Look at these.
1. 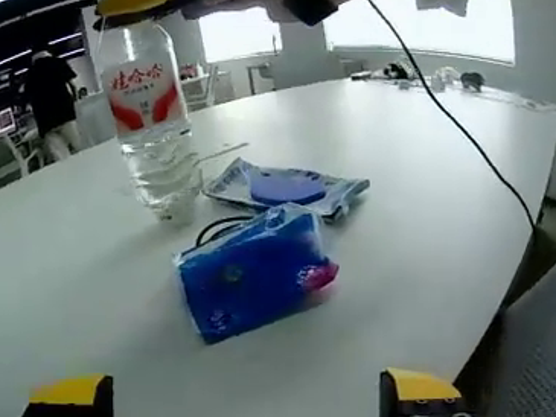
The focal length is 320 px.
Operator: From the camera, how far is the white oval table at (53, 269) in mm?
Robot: Around 346 mm
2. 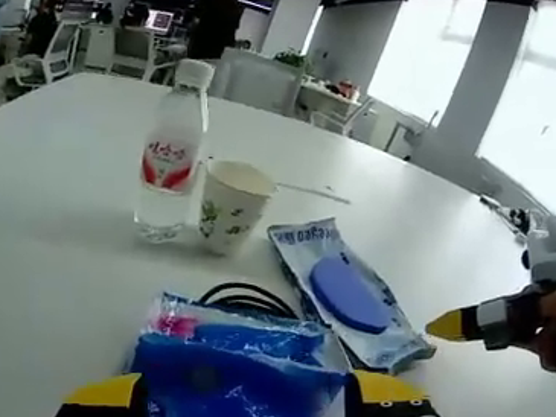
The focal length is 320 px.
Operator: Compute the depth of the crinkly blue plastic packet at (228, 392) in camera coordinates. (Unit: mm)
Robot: Around 173 mm
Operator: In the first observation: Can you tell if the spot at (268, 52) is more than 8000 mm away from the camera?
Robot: No
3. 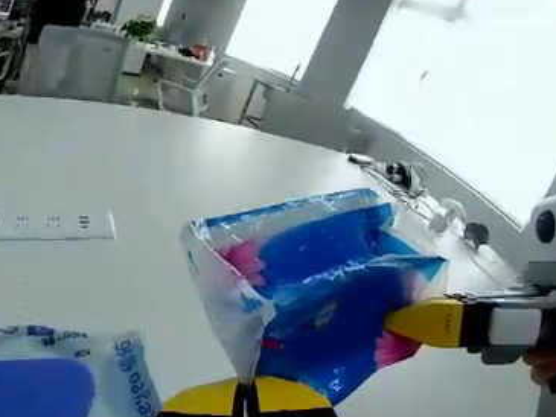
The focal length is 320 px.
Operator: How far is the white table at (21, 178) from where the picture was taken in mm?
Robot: Around 368 mm
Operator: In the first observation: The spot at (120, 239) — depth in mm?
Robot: Around 396 mm
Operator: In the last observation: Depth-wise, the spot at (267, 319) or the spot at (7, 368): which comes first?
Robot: The spot at (267, 319)
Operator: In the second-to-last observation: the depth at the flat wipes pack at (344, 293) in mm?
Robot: Around 328 mm
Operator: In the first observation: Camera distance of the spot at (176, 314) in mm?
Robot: Around 268 mm
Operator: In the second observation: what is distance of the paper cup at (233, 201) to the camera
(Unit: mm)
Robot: Around 294 mm
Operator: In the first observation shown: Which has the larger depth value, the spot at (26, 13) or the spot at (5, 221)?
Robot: The spot at (26, 13)
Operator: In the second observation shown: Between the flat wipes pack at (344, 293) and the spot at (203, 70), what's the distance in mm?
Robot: Around 257 mm
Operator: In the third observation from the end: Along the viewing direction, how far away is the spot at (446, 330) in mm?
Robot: Around 217 mm
